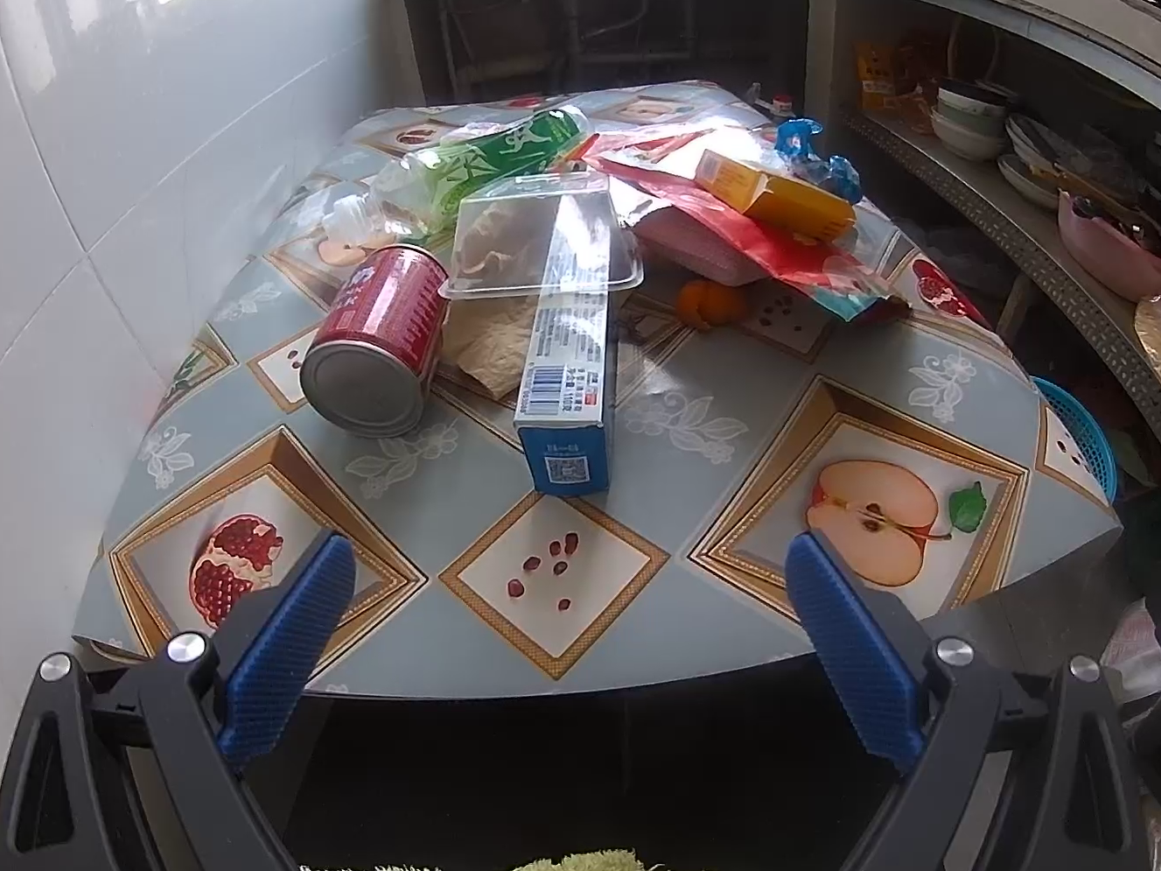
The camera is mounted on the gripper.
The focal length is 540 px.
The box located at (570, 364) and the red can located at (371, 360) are 3 inches apart.
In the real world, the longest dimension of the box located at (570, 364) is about 4 inches.
